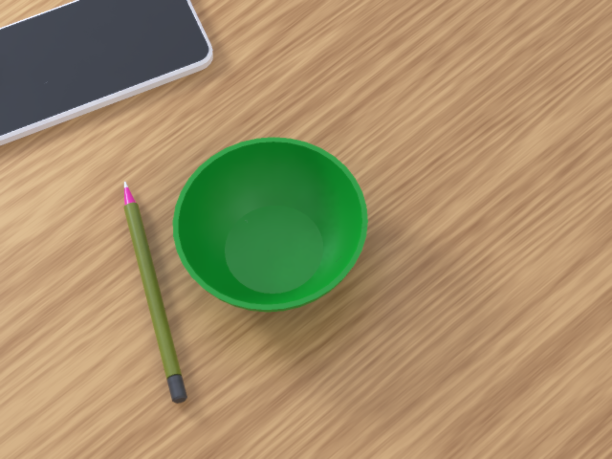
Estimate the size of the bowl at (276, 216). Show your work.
Physical size ~ 10.5 cm
Endpoints: (204, 289), (336, 157)
Size in the image = sqrt((336 - 204)**2 + (289 - 157)**2) = 187 px
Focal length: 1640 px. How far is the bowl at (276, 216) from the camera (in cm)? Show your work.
Distance = focal length * physical size / size in the image = 1640 * 10.5 / 187 = 92.1 cm
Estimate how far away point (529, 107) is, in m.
0.949
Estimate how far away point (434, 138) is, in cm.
94.2
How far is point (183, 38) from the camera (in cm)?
97.3
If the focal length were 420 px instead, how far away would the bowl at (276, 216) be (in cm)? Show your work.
Distance = focal length * physical size / size in the image = 420 * 10.5 / 187 = 23.6 cm
